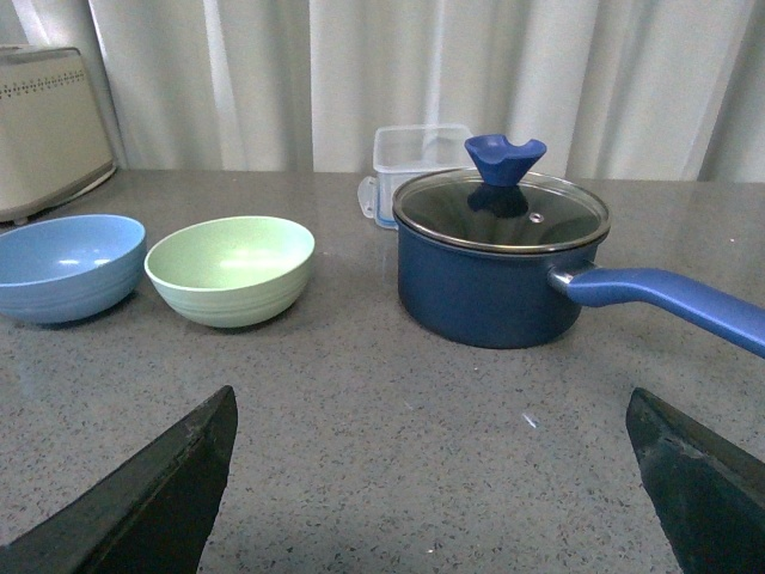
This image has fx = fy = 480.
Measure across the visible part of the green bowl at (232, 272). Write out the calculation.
True size ≈ 12.4 cm
Edge pixels: (146, 272), (310, 272)
Apparent size = 310 - 146 = 164 px
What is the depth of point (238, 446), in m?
0.280
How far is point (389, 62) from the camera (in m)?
0.671
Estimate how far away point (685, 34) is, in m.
0.612
